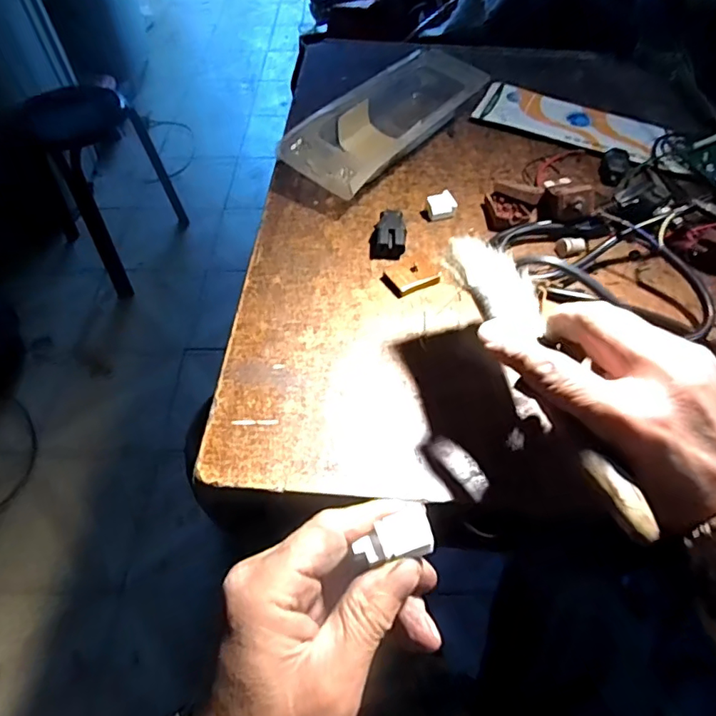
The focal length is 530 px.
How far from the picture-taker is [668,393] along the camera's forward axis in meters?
0.238

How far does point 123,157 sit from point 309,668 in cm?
215.2

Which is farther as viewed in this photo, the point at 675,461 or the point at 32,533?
the point at 32,533

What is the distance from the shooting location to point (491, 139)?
0.546 metres

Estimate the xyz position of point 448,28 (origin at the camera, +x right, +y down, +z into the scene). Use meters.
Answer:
(0.290, -1.052, 1.684)

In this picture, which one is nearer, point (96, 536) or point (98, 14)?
point (96, 536)

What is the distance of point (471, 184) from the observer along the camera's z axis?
19.69 inches

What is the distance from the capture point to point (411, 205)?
1.570ft

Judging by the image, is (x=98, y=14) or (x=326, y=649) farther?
(x=98, y=14)

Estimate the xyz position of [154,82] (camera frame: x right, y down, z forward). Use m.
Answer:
(-0.907, -1.228, 2.352)

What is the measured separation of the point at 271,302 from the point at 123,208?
5.368ft

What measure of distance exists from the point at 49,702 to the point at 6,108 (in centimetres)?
145.3

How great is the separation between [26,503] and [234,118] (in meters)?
1.613

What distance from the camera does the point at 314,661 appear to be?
0.210 meters

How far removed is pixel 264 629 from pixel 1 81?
1.733 m

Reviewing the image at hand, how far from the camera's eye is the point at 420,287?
1.365ft

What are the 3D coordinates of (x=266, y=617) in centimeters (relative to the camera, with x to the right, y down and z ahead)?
(-3.6, 10.2, 20.7)

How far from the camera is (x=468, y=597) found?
89.2cm

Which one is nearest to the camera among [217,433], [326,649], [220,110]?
[326,649]

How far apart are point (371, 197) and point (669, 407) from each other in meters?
0.328

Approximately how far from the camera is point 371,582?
22.7cm

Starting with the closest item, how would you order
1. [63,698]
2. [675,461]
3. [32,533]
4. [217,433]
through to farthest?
[675,461], [217,433], [63,698], [32,533]

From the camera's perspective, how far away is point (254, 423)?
0.341 meters
